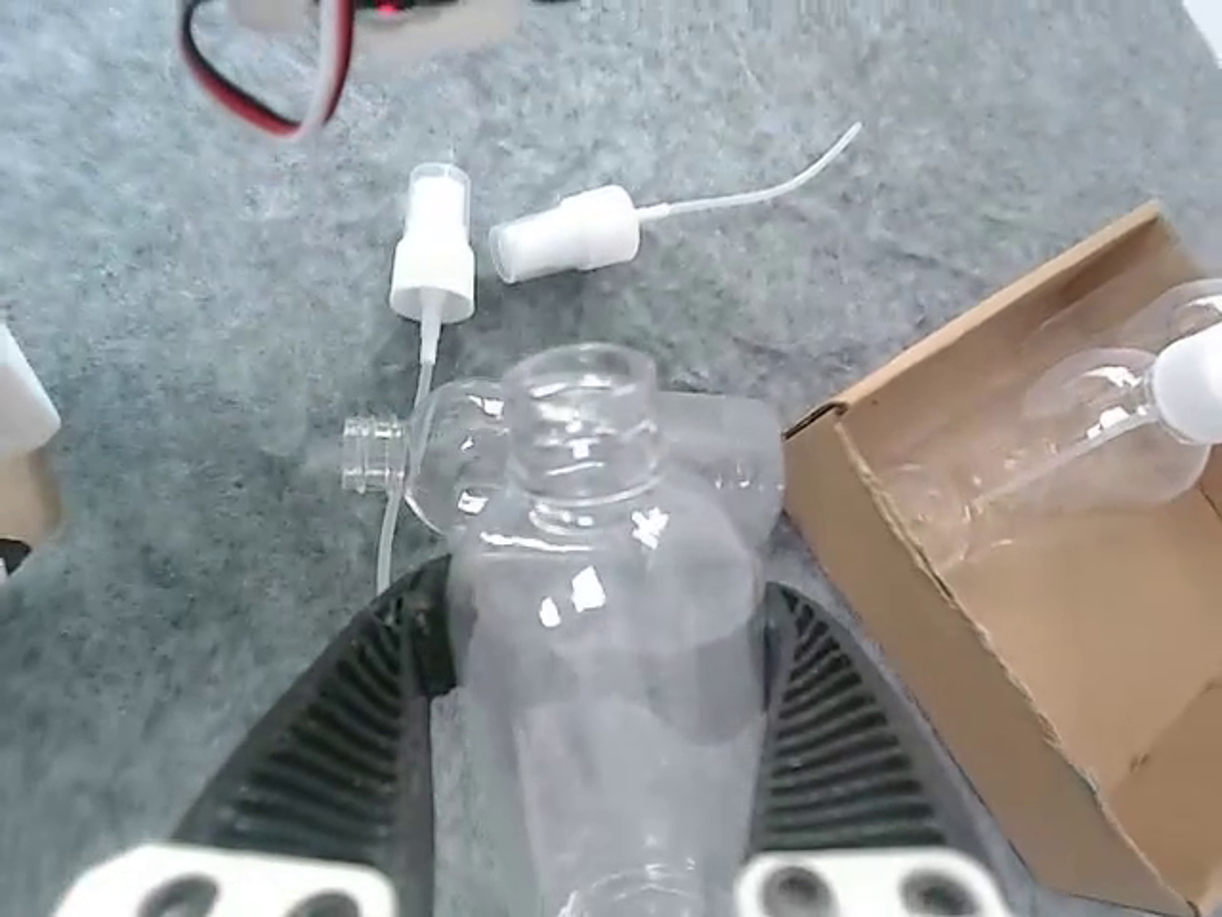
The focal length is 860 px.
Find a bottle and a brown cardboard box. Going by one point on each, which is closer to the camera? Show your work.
Bottle: at (655, 677), depth ≈ 11.7 cm
Brown cardboard box: at (1062, 663), depth ≈ 28.7 cm
Comparison: 11.7 < 28.7
Closer: bottle
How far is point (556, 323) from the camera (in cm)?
26.9
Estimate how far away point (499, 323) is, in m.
0.263
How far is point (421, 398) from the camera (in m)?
0.243
